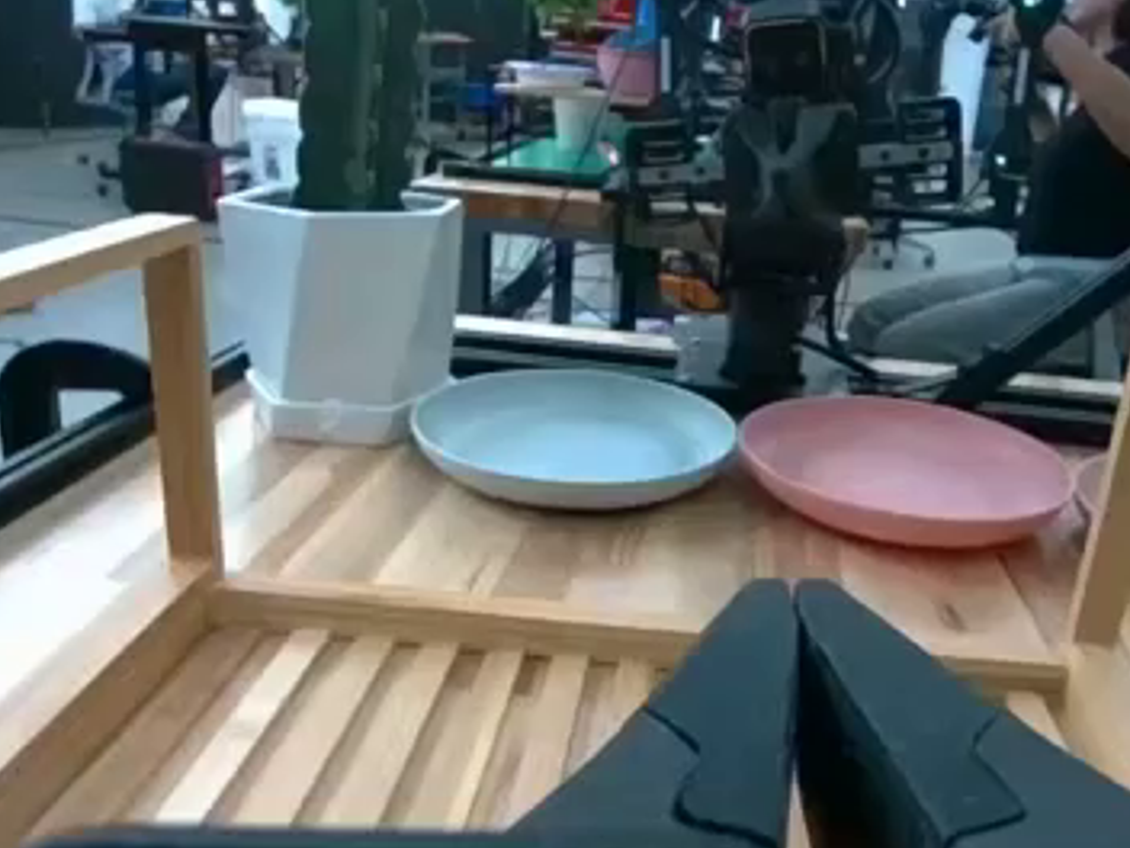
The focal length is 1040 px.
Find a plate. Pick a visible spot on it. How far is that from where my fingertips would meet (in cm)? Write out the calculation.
Where the fingertips would meet: at (803, 627), depth: about 11.0 cm
Plate: at (553, 438), depth: about 66.8 cm
Forward = object depth - fingertip depth = 66.8 - 11.0 = 55.8 cm
Right of the fingertips: about -10.8 cm
Down from the fingertips: about -2.3 cm
Straight-line distance = sqrt(forward^2 + right^2 + down^2) = sqrt(55.8^2 + (-10.8)^2 + (-2.3)^2) = 56.9 cm
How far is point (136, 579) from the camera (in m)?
0.47
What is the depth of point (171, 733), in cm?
37.4
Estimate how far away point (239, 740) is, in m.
0.37
